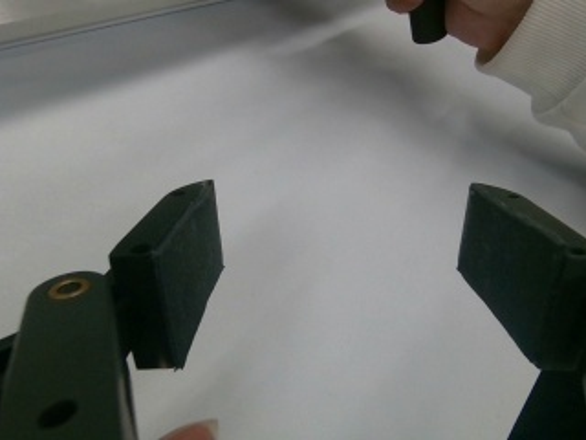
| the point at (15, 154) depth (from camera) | 18 cm |
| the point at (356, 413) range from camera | 16 cm |
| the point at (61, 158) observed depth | 19 cm |
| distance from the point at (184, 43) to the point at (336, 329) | 20 cm |
